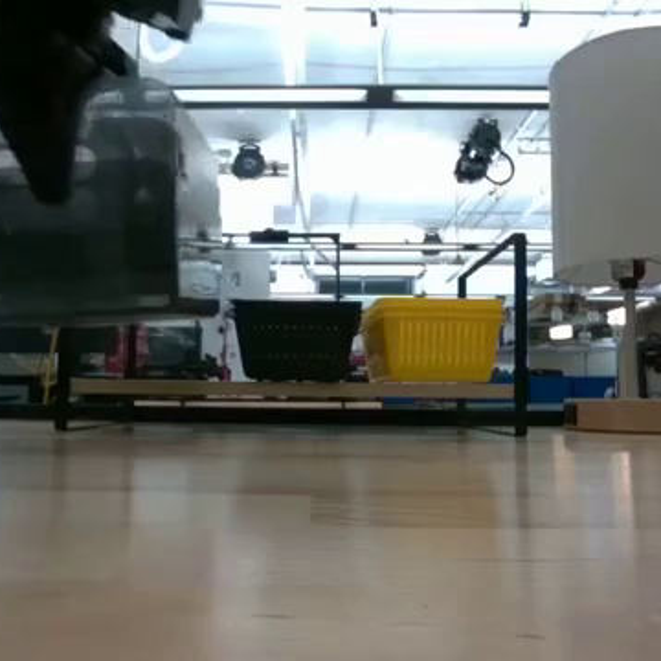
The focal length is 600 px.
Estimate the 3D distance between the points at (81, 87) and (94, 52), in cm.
4.1
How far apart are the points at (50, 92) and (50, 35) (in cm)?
2.6
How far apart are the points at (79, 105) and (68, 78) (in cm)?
2.9
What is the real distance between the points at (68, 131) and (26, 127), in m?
0.024
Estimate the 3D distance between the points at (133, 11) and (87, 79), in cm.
4.3
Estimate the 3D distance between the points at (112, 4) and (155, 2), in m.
0.045
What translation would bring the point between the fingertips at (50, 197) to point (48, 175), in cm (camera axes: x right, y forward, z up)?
0.3, -1.0, 0.9
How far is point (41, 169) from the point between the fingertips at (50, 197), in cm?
1.6
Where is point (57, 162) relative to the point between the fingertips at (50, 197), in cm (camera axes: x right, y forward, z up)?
0.8, -1.0, 1.6
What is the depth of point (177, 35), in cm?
32.7
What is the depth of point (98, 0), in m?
0.320
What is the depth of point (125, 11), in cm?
31.9
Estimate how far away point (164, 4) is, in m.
0.285
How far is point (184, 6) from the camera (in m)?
0.302
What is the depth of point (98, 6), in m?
0.320
